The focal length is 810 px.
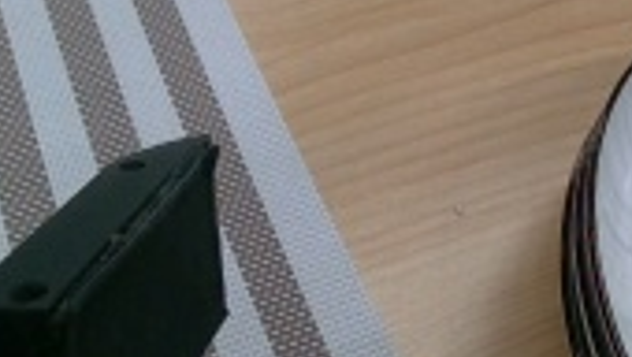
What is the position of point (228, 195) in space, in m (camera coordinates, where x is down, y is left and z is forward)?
(0.004, 0.021, 0.211)

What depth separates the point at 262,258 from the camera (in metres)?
0.201

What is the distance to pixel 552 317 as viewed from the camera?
7.83 inches

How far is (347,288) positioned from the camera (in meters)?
0.199

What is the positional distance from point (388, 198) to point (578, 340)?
0.235 ft

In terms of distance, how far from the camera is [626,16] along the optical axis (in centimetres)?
26.7

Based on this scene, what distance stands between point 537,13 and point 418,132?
2.79 inches

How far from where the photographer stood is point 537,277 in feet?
0.674

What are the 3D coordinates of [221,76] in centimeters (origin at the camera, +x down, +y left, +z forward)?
(-2.9, 2.5, 23.3)

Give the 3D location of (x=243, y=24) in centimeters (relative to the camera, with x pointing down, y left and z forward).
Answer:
(-4.6, 2.0, 24.6)

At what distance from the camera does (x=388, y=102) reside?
234mm

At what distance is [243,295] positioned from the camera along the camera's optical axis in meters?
0.195

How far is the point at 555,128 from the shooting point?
0.235 m

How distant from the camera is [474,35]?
0.832 ft
